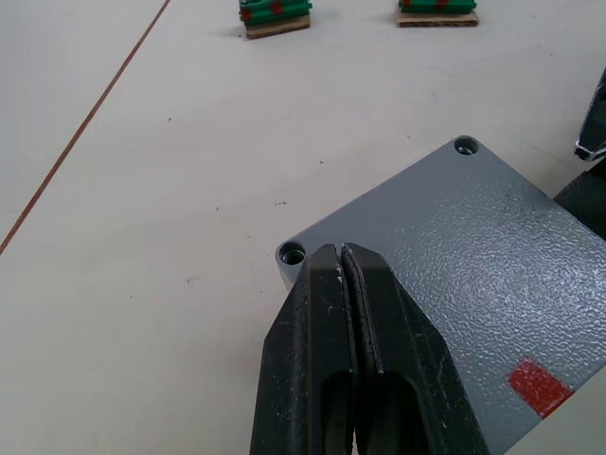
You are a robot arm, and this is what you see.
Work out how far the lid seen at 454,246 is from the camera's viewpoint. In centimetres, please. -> 10.3
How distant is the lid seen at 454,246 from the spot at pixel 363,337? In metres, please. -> 0.051
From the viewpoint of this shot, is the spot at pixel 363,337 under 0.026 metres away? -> No.
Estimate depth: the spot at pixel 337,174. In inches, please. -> 7.3
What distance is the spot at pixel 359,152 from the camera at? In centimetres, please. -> 19.3
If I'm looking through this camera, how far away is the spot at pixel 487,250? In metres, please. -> 0.101
